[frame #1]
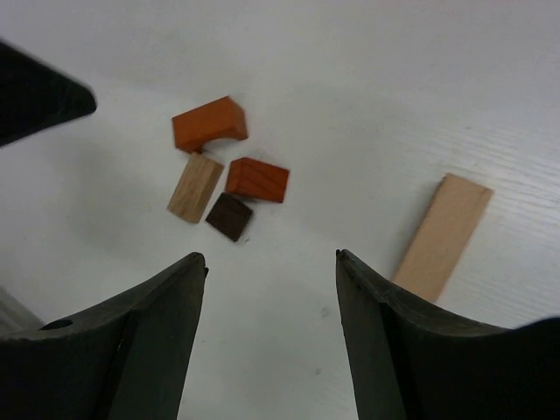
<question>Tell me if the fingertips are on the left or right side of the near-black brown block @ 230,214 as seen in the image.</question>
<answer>right</answer>
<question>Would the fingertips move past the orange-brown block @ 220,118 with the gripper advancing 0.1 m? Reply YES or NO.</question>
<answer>NO</answer>
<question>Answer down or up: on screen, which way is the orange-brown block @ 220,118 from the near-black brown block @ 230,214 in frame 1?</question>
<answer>up</answer>
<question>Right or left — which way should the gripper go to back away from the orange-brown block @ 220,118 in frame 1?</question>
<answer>right</answer>
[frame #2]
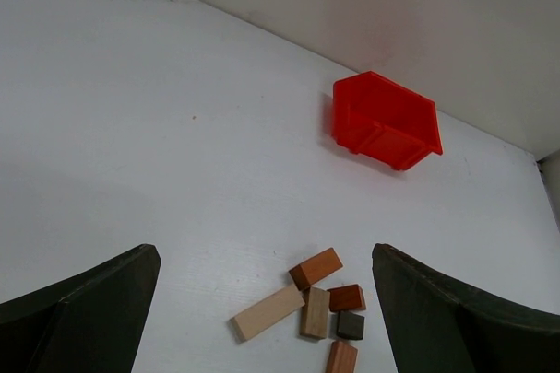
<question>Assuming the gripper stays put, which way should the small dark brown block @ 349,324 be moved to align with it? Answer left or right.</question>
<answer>left</answer>
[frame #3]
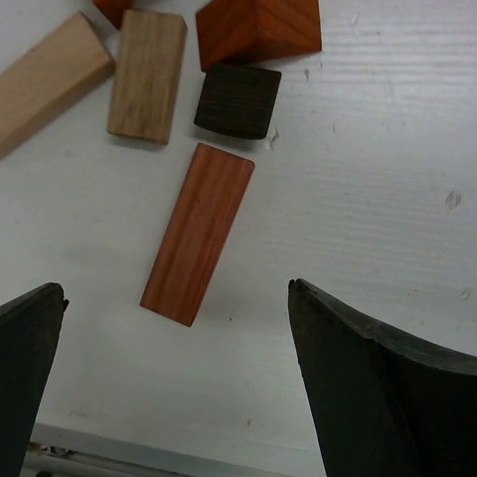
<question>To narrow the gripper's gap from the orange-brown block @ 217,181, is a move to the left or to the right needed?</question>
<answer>right</answer>
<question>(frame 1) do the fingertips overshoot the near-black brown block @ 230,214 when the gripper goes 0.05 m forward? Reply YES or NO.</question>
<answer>NO</answer>
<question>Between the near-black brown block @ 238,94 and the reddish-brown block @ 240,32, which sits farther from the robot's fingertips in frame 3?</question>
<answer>the reddish-brown block</answer>
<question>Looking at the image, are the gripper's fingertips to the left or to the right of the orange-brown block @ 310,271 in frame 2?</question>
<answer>left</answer>
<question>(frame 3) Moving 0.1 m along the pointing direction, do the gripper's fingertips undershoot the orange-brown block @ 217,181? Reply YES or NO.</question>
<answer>NO</answer>
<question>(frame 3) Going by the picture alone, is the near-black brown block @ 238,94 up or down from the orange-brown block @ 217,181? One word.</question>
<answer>up</answer>
